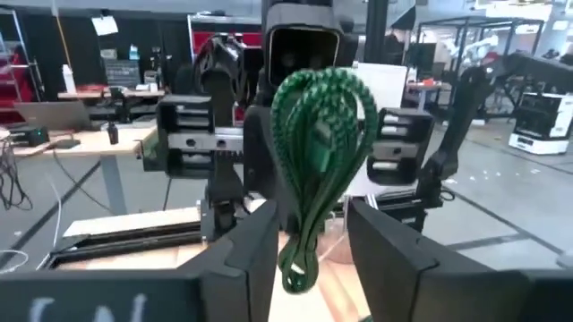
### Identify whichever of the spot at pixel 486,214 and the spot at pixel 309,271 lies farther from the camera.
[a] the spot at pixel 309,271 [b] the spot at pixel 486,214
b

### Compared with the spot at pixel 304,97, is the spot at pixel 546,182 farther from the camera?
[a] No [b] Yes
b

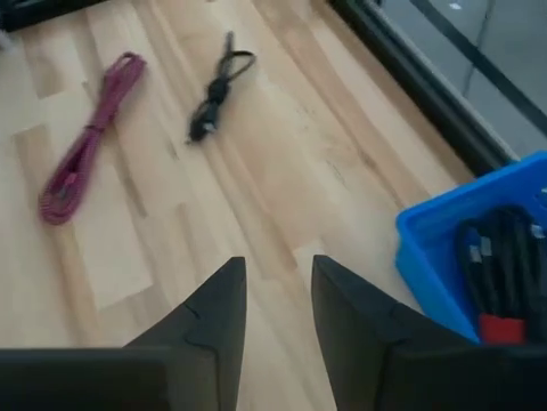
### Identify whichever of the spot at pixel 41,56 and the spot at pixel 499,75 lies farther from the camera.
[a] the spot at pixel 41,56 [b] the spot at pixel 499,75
b

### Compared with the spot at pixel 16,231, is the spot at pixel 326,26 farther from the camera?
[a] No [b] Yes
b

